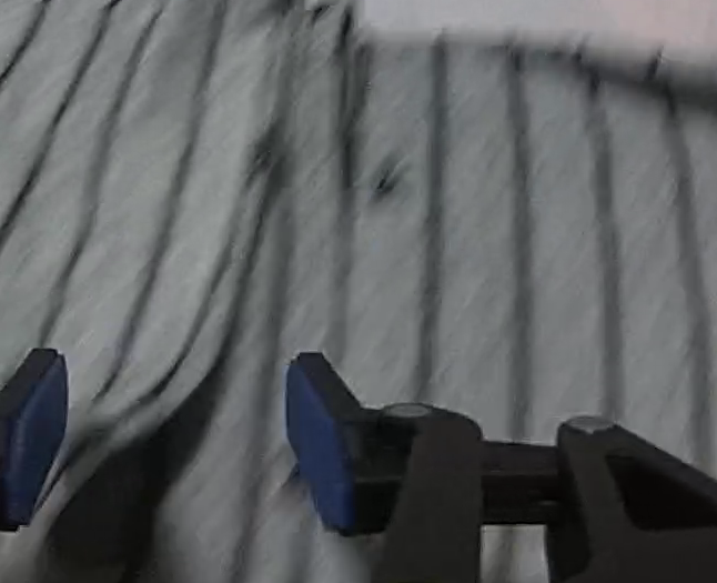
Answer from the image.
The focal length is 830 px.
- Estimate the real-world distance between the point at (465, 54) and the point at (526, 38). Use a full sentence.
- Between the point at (465, 54) and the point at (526, 38), the distance is 2.3 cm.
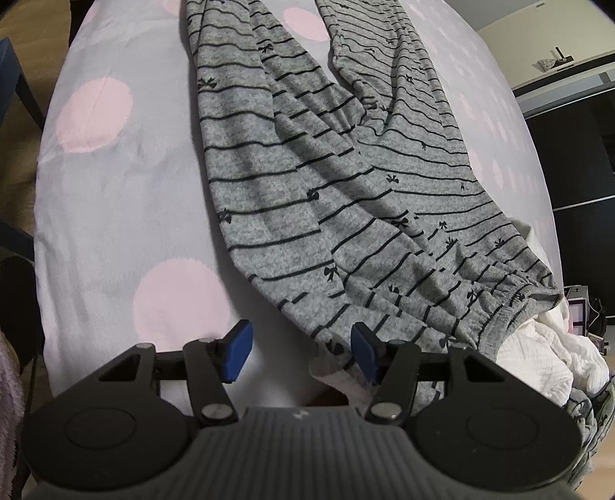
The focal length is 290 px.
- Estimate the real-world distance between the point at (337, 79) and the point at (360, 266). Use a full sentence.
- Between the point at (337, 79) and the point at (360, 266), the distance is 21.7 cm.
